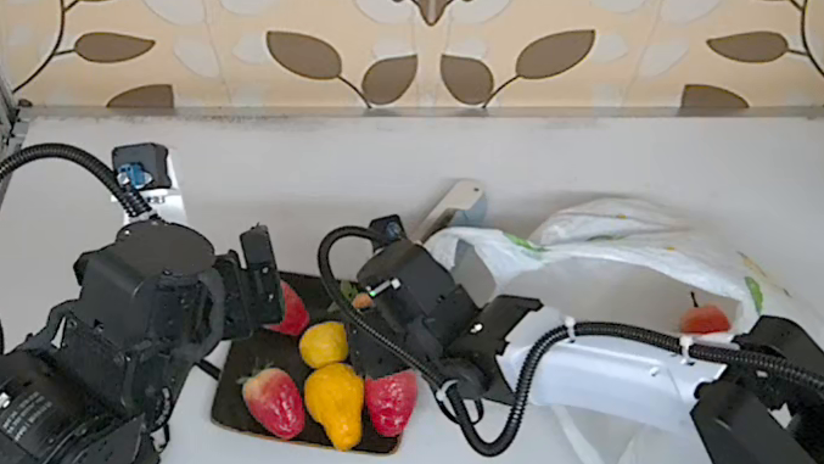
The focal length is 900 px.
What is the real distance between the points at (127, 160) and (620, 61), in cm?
81.0
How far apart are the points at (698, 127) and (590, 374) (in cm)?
72.5
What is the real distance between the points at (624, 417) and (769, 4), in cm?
73.8
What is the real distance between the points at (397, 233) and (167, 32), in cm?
50.2
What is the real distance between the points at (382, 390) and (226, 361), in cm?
18.4
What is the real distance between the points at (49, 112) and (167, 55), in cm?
20.6
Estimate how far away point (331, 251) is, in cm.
76.4
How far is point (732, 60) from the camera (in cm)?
119.7
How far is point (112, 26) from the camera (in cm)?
114.8
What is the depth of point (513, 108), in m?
1.261
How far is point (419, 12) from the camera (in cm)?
114.7
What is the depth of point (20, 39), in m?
1.183
